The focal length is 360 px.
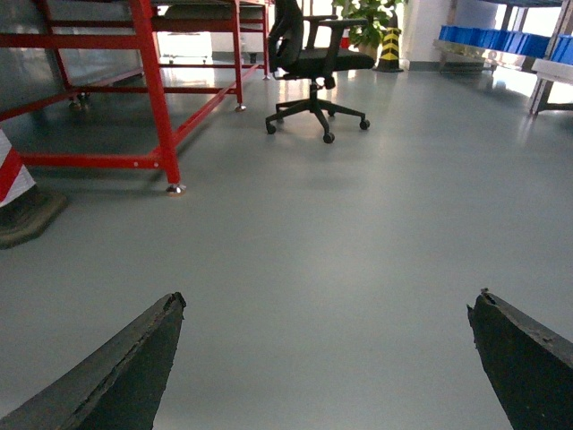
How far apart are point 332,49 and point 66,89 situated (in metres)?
2.01

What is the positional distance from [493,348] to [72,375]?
9.5 centimetres

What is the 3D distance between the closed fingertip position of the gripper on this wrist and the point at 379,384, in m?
0.72

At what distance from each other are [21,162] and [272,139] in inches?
46.39

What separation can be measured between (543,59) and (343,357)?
2549 millimetres

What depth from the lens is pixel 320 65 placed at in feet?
6.12

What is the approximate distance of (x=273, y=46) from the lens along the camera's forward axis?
1937 millimetres

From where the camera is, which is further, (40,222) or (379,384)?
(40,222)

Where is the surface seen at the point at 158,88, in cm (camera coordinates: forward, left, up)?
(124.1, 45.8, 47.0)

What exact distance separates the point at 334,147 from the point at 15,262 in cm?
146.5

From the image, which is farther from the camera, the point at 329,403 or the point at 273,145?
the point at 273,145

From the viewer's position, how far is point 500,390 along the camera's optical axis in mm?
88

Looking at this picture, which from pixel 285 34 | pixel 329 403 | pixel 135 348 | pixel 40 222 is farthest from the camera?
pixel 285 34

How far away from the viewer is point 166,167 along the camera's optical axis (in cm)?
140.0

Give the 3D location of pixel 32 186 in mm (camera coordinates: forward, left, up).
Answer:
(1303, 940, 134)

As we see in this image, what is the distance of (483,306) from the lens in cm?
9.3

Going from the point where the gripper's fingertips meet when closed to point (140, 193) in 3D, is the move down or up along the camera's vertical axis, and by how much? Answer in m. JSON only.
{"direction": "up", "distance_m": 0.142}

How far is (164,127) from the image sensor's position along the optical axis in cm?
131.4

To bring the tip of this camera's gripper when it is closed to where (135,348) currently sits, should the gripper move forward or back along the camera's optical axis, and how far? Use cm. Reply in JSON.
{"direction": "back", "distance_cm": 2.2}

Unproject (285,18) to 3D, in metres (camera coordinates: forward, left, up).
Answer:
(1.795, 0.029, 1.033)

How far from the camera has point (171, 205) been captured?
4.481 feet

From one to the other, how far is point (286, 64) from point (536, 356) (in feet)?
6.57

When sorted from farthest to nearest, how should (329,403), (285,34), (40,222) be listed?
(285,34) > (40,222) > (329,403)

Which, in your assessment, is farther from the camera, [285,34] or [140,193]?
[285,34]

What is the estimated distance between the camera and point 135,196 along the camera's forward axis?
56.40 inches

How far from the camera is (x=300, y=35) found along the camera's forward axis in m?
1.84

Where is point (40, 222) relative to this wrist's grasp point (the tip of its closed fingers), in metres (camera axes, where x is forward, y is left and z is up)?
(1.117, 0.861, 0.025)
